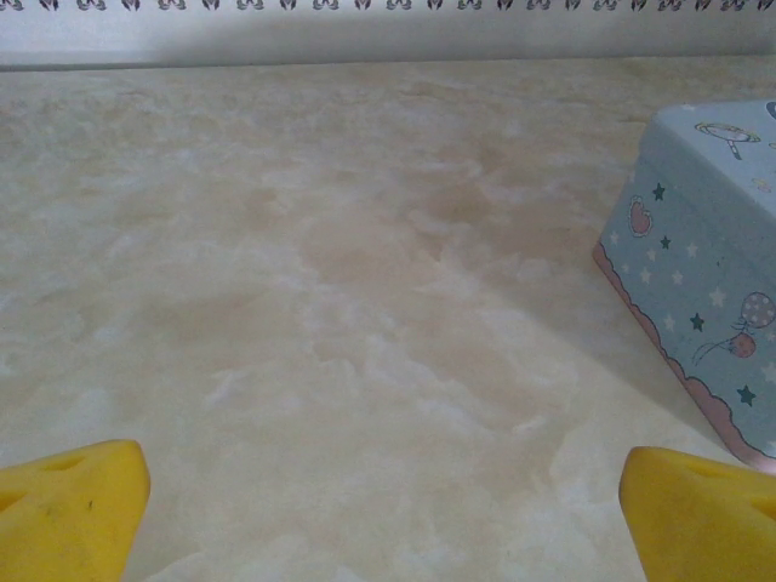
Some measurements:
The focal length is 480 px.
sideways move needed to align with the tin located at (709, 279), in cm? Answer in JSON. Use signs: + is right.
Answer: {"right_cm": 11.9}
how far is the tin located at (709, 279) in front of gripper along the direction its pointing
I need it in cm. Answer in JSON.
Answer: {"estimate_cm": 8.9}
